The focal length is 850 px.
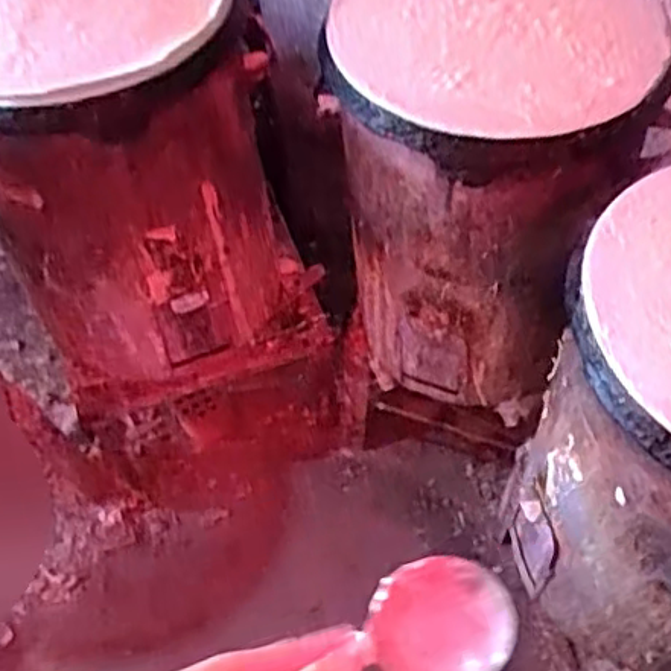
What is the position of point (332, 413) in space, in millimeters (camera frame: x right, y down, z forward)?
(-5, 151, 1639)

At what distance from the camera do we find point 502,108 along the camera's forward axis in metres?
0.912

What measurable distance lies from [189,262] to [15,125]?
0.285 metres

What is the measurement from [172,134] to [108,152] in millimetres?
85

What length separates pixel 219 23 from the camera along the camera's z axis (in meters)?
1.093

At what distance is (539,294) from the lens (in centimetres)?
111.1

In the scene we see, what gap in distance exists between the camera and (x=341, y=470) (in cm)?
162.8

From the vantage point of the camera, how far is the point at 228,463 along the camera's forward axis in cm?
168.7

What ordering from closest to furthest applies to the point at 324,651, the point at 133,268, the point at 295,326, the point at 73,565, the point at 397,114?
the point at 324,651 → the point at 397,114 → the point at 133,268 → the point at 295,326 → the point at 73,565

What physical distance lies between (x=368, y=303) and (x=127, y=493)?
2.130 feet

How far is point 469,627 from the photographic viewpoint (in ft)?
1.864

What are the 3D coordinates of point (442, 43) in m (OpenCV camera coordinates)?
(0.123, -0.333, 0.990)

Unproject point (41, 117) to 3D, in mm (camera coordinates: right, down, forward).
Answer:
(-294, -218, 909)

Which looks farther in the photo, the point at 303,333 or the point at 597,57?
the point at 303,333

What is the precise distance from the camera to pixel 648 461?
0.701 m

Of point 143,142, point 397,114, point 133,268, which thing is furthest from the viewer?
point 133,268

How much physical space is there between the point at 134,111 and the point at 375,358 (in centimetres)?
55.2

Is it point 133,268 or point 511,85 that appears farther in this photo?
point 133,268

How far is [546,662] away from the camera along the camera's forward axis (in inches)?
53.23

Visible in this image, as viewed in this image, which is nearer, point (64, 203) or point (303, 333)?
point (64, 203)

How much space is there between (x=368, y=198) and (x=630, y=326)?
1.591ft

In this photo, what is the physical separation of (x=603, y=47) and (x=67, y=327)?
0.810 metres

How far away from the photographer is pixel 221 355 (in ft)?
4.328
